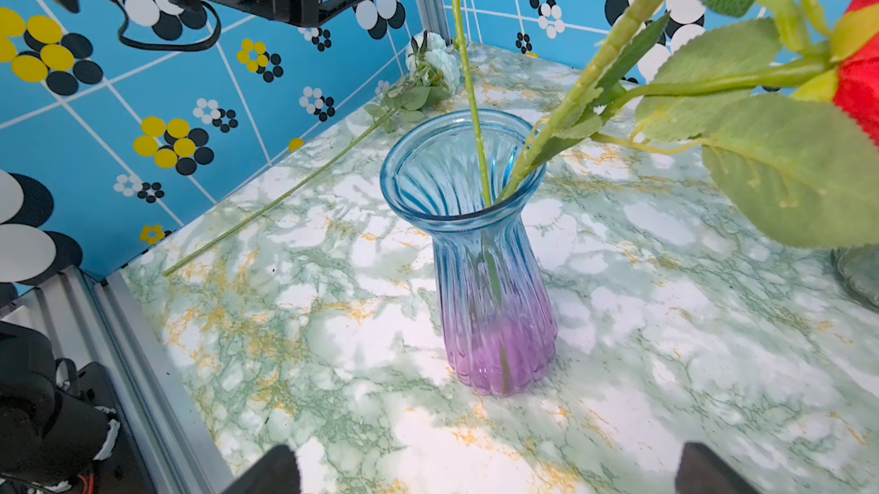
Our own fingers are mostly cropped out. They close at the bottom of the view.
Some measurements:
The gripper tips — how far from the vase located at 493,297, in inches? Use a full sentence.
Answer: From the fingertips, the distance to the vase located at 493,297 comes to 7.5 inches.
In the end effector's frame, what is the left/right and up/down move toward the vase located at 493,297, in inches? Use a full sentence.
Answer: To center the vase located at 493,297 on the tool axis, the gripper moves 0.4 inches to the right and 3.0 inches down.
